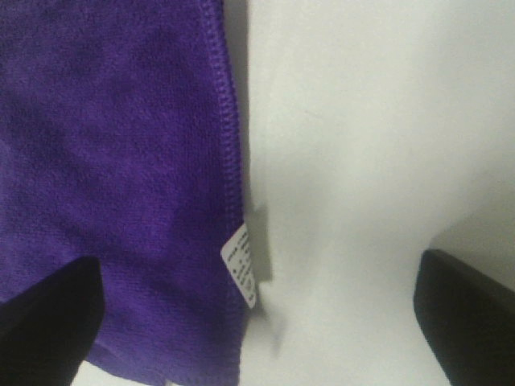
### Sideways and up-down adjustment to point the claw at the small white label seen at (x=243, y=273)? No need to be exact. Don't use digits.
Five millimetres to the left, one millimetre up

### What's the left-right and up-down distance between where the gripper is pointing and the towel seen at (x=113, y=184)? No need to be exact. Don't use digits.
Forty-nine millimetres to the left, twenty-one millimetres up

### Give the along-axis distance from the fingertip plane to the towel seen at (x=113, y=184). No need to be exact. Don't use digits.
Twenty-nine millimetres

